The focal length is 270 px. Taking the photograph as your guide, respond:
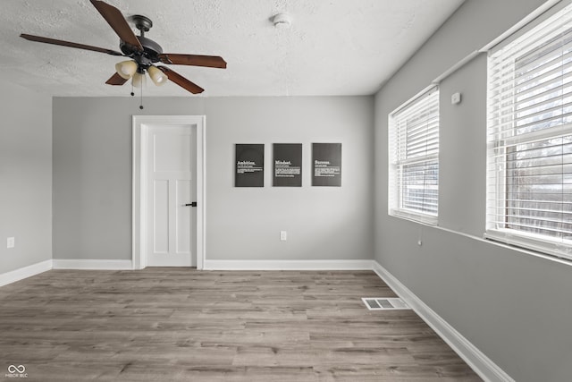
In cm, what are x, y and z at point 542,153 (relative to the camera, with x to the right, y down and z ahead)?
(137, -20, 146)

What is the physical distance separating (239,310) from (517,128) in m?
2.58

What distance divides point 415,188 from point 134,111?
383 centimetres

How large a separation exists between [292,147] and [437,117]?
1.92 m

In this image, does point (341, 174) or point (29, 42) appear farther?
point (341, 174)

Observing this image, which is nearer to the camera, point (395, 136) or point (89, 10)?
point (89, 10)

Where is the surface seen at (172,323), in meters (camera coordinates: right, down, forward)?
(-1.00, 1.17, 2.42)

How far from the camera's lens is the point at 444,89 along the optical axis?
87.7 inches

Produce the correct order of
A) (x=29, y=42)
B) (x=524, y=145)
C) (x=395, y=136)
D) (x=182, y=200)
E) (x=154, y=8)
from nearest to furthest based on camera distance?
(x=524, y=145), (x=154, y=8), (x=29, y=42), (x=395, y=136), (x=182, y=200)

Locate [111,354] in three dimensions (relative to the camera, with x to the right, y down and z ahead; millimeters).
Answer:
(-1267, 1186, 1989)

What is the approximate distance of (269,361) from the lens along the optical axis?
6.26ft

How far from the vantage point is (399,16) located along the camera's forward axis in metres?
2.08

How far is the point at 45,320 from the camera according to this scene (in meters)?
2.47

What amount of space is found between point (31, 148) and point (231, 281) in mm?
3167

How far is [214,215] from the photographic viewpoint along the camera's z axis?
3.94 meters

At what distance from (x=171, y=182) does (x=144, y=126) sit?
876mm

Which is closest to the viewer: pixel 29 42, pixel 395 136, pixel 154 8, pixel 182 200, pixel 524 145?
pixel 524 145

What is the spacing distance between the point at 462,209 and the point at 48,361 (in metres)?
3.13

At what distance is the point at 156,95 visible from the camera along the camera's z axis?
384cm

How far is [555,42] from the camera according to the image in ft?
4.55

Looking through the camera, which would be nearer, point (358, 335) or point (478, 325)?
point (478, 325)

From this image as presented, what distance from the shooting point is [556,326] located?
1.28 meters

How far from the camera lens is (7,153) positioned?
3330 mm
